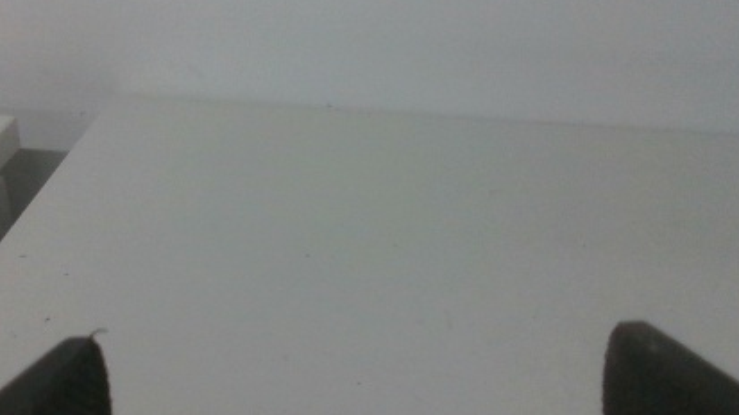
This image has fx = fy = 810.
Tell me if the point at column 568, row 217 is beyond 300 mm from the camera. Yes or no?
Yes
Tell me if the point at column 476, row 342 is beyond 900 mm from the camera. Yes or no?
No
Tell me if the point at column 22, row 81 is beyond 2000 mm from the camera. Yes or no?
No
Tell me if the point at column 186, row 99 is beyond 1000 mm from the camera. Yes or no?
No
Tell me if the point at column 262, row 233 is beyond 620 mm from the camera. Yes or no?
No
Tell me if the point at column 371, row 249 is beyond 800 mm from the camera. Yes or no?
No
